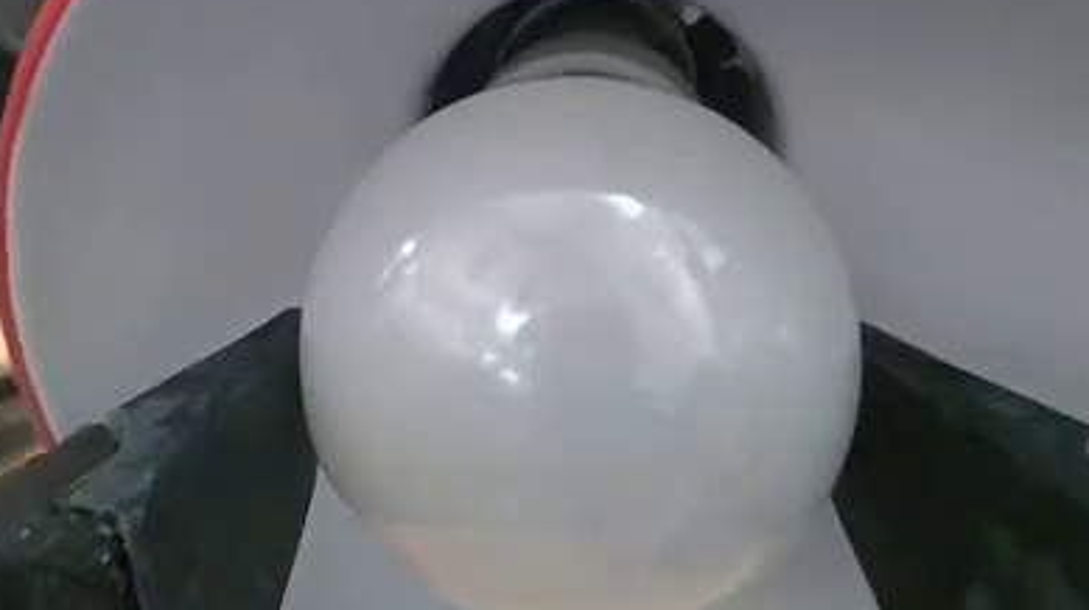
The depth of the socket at (x=600, y=26) is 0.115 m.
The pale white lightbulb at (x=575, y=351) is approximately 0.053 m in width.
Of the pair the pale white lightbulb at (x=575, y=351) and the white-lined shade at (x=1006, y=85), the one farther out is the white-lined shade.
